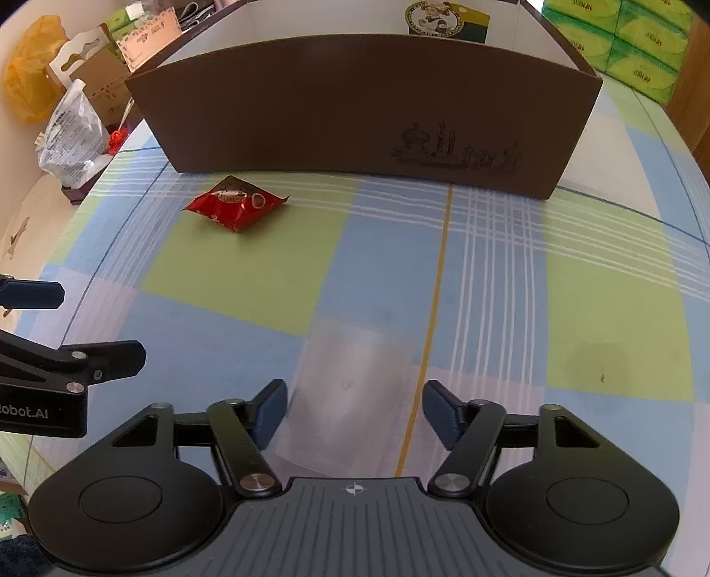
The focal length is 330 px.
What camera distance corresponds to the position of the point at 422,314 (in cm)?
19.4

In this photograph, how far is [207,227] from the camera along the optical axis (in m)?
0.241

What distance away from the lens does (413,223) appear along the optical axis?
22.4 cm

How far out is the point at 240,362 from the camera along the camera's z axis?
0.190m

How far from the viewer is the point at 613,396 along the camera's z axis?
0.511 ft

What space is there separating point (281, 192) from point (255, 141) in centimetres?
4.8

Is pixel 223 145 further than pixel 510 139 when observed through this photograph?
Yes

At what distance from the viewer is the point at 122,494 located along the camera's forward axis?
0.144 feet

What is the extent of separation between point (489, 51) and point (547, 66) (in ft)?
0.115

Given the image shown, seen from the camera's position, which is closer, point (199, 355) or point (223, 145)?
point (199, 355)

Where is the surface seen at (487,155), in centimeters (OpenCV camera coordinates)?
(9.3, -10.6, 20.2)

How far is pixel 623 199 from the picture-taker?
22.0 centimetres

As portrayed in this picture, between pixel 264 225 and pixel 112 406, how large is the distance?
0.576 ft

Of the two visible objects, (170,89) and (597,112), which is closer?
(170,89)

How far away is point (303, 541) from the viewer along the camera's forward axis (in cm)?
4.2

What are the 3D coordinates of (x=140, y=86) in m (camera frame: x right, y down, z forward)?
(-0.166, -0.172, 0.175)

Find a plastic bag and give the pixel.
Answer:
[73,132]

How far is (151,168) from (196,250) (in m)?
0.161
